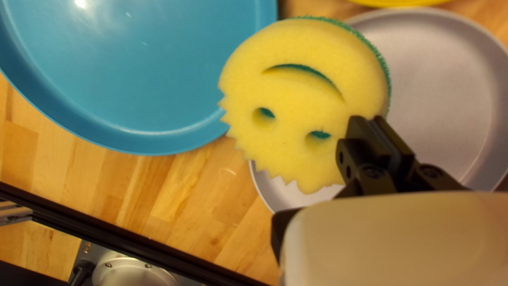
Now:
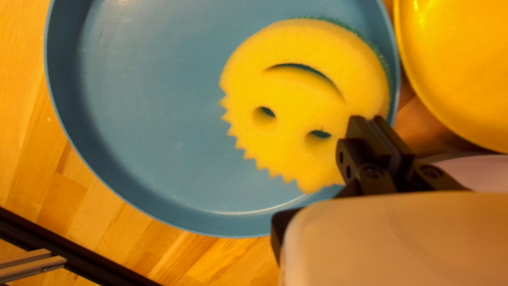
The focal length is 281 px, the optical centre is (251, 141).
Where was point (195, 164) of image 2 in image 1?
[126, 86]
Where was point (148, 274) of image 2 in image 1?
[115, 221]
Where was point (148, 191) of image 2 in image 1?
[89, 121]
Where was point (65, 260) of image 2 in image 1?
[31, 210]
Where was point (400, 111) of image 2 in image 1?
out of view
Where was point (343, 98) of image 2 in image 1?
moved
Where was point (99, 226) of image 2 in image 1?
[59, 173]
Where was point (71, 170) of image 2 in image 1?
[19, 116]
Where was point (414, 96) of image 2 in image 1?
out of view
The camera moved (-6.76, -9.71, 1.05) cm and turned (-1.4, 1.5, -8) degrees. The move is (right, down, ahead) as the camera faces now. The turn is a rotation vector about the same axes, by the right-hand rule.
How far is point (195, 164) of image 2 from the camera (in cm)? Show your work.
In image 1: (126, 86)
Lens distortion: small
Corrected for the turn = (126, 86) rotated by (1.4, -1.5, 8) degrees = (126, 60)
Parallax in y = 60 - 164 = -104 px
Pixels from centre = 60 - 141 = -81 px
Depth = (focal length * move down - pixels from centre * move ahead) / parallax = (281 * (-9.71) - (-81) * 1.05) / (-104) = (-2728.51 - (-85.05)) / (-104) = -2643.46 / (-104) = 25.4 cm
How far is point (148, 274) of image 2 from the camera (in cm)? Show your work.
In image 1: (115, 221)
Lens distortion: small
Corrected for the turn = (115, 221) rotated by (1.4, -1.5, 8) degrees = (97, 194)
Parallax in y = 194 - 274 = -80 px
Pixels from centre = 194 - 141 = 53 px
Depth = (focal length * move down - pixels from centre * move ahead) / parallax = (281 * (-9.71) - 53 * 1.05) / (-80) = (-2728.51 - 55.65) / (-80) = -2784.16 / (-80) = 34.8 cm
